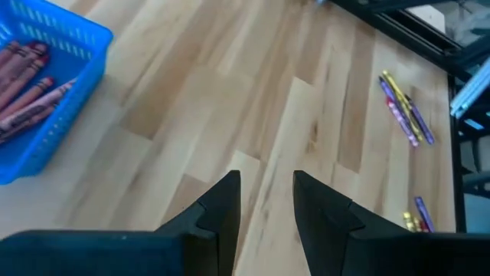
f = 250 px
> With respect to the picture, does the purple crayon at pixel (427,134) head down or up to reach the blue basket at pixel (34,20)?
Up
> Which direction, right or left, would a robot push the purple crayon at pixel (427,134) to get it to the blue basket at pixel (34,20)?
Left
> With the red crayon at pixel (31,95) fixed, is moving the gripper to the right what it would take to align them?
No
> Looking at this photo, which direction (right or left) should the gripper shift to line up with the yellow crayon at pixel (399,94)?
Right
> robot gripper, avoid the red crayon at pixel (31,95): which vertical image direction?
Down
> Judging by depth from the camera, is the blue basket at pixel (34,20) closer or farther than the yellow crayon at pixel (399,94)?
Closer
